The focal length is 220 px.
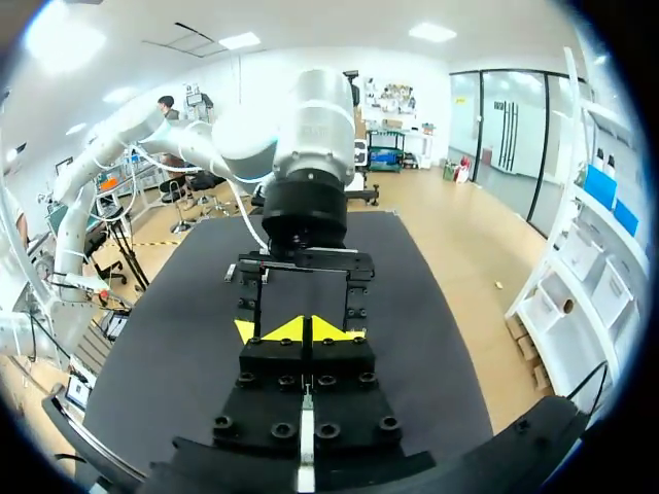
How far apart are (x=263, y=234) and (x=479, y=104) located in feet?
14.825

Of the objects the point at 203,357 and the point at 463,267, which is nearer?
the point at 203,357

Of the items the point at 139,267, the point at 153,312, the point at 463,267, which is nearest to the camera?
the point at 153,312

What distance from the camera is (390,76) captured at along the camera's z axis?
312.6cm

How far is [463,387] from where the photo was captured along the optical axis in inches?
8.29

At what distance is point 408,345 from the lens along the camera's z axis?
0.298 meters

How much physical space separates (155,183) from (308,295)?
5224mm

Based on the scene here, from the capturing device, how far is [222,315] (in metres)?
0.368

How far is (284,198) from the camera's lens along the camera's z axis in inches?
6.34

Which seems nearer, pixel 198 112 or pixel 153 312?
pixel 153 312

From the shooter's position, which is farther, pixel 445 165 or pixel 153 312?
pixel 445 165

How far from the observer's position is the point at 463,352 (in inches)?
10.28

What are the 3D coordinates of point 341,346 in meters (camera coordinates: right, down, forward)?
(0.010, 0.043, 0.081)

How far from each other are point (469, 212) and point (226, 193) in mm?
3410

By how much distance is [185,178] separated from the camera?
6.789ft

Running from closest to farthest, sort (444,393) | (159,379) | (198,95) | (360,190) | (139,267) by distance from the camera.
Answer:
(444,393)
(159,379)
(139,267)
(360,190)
(198,95)

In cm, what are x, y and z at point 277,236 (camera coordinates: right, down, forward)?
(-3.4, -0.3, 19.1)

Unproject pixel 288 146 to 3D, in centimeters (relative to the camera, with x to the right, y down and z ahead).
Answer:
(-2.9, -10.0, 21.7)

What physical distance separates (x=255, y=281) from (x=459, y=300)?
1513mm

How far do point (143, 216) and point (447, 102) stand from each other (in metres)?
6.285

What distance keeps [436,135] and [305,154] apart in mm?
4830

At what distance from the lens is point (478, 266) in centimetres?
147.3

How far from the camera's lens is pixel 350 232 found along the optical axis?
0.587 metres
